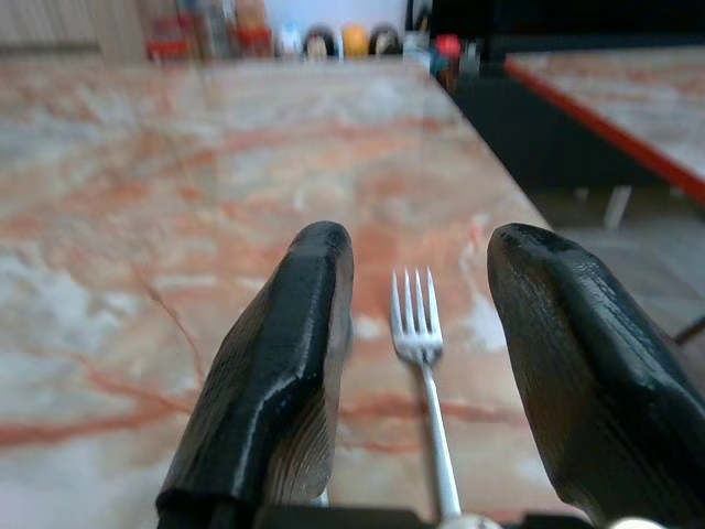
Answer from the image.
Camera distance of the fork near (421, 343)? 213 mm.
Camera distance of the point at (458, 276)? 260 mm.
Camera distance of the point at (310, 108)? 550 mm.
